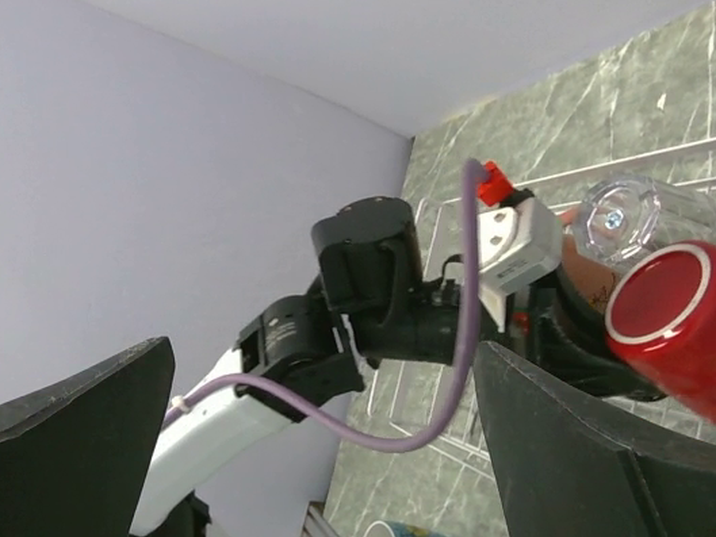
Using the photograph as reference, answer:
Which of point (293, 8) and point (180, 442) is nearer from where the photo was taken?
point (180, 442)

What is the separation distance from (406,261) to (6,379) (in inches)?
28.30

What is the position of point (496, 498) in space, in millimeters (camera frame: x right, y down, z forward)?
(149, 249, 570)

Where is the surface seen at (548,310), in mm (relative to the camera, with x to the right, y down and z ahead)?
(112, 25, 316)

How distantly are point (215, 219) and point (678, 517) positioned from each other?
888 millimetres

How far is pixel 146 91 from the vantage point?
2.799 feet

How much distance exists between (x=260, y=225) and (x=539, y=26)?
52.7 centimetres

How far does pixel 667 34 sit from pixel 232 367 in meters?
0.53

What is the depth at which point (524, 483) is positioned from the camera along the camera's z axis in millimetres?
109

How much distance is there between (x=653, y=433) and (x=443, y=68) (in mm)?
751

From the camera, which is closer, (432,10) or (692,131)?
(692,131)

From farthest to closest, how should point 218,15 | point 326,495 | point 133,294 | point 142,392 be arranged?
point 326,495 > point 133,294 > point 218,15 > point 142,392

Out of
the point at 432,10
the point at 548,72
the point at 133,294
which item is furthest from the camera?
the point at 133,294

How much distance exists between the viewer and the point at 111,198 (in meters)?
0.83

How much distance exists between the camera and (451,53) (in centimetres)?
72.4

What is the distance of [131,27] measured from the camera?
84.5 cm

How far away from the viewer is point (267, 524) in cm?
93.1

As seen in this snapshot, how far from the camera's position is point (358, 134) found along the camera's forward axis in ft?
3.30

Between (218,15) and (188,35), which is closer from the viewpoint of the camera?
(218,15)

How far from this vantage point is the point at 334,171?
0.99 m

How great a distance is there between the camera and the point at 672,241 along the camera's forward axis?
346 millimetres

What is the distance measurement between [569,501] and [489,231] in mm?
225

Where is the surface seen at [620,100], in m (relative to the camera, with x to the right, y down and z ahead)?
(0.277, -0.177, 0.574)
